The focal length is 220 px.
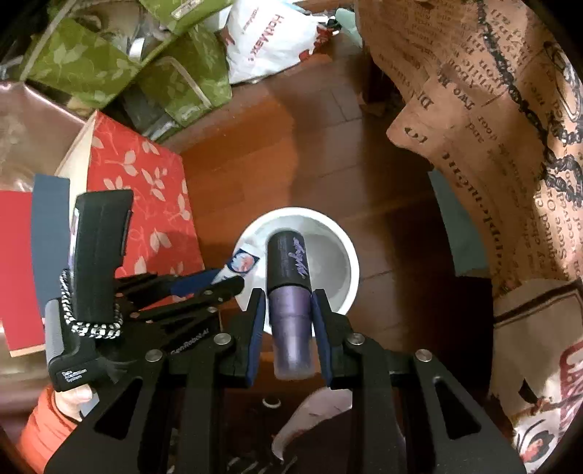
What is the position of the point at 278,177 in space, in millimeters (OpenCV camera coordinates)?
(-14, -153, 519)

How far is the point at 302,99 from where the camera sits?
52.0cm

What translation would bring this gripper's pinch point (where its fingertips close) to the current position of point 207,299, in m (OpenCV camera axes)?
(-0.058, 0.007, 0.027)

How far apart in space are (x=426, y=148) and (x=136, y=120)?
2.548 feet

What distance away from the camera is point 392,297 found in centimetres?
43.0

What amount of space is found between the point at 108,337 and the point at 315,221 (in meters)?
0.283

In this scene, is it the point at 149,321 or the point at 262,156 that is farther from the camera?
the point at 262,156

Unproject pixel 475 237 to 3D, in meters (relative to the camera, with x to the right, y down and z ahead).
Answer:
(0.335, -0.008, 0.290)

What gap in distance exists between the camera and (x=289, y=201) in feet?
1.667

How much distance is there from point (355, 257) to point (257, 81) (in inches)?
24.06

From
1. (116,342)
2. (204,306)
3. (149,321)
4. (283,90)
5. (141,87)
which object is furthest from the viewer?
(283,90)

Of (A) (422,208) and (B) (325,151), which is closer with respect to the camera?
(A) (422,208)

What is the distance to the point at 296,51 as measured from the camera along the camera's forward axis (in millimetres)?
487

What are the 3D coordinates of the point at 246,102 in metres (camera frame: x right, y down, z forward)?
(-0.112, -0.409, 0.565)

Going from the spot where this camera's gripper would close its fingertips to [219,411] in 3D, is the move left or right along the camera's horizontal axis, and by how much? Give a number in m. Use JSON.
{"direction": "left", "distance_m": 0.021}

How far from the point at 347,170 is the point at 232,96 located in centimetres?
43.5

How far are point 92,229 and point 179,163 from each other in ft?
1.959

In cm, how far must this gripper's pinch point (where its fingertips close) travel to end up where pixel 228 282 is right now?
7.9

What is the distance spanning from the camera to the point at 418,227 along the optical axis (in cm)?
42.6

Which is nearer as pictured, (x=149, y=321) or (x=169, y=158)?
(x=149, y=321)

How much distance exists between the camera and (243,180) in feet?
1.783

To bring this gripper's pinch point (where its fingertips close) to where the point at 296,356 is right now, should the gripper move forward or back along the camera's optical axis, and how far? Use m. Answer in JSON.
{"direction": "back", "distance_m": 0.034}

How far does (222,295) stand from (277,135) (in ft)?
1.561

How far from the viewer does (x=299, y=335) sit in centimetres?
10.0

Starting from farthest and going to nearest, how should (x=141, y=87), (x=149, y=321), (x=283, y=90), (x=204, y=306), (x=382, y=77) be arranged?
1. (x=283, y=90)
2. (x=141, y=87)
3. (x=382, y=77)
4. (x=204, y=306)
5. (x=149, y=321)

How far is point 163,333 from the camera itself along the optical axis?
0.344 feet

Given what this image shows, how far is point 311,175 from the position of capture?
0.499 metres
